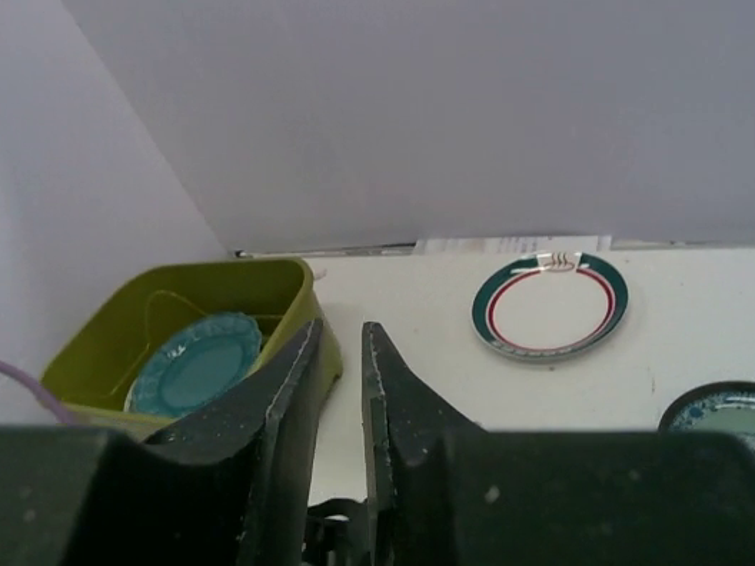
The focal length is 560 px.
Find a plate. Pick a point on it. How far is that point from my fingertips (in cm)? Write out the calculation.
Where the fingertips would meet: at (341, 334), depth ≈ 14.9 cm
Plate: at (546, 306), depth ≈ 74.2 cm
Forward = object depth - fingertip depth = 74.2 - 14.9 = 59.3 cm
Right of the fingertips ≈ 24.7 cm
Down from the fingertips ≈ 3.0 cm
Distance = √(forward² + right² + down²) = √(59.3² + 24.7² + 3.0²) = 64.3 cm
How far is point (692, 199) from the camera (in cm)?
74.0
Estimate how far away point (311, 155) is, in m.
0.96
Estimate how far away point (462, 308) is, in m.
0.81
